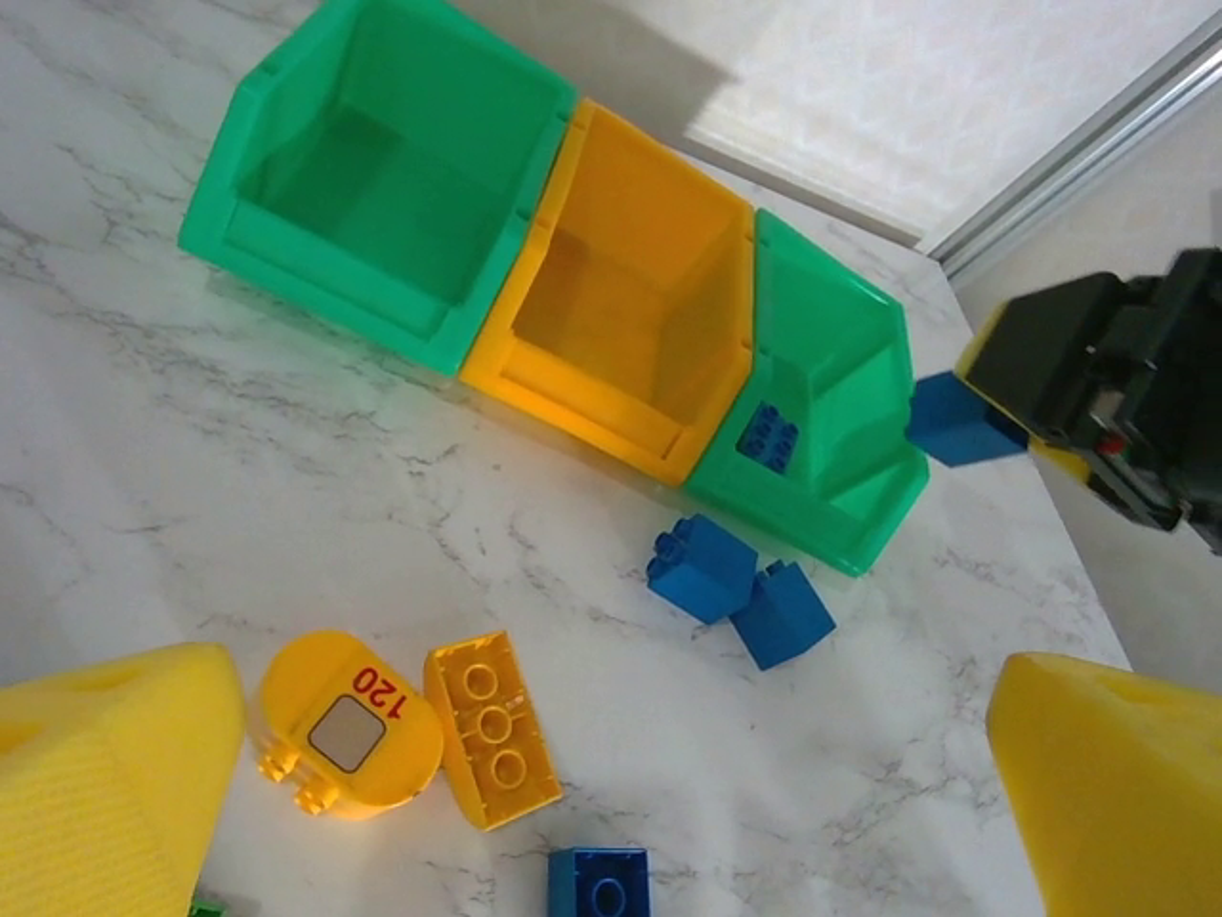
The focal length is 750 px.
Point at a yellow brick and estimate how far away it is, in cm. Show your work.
Location: (493, 730)
Edge pixels: (456, 644), (517, 817)
Span in the image = √((517 − 456)² + (817 − 644)²) = 183 px
Physical span ≈ 6.4 cm
Depth = focal length × physical span / span in the image = 750 × 6.4 / 183 = 26.2 cm
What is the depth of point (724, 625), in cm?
37.6
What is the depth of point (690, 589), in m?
0.354
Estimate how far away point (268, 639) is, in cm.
26.4
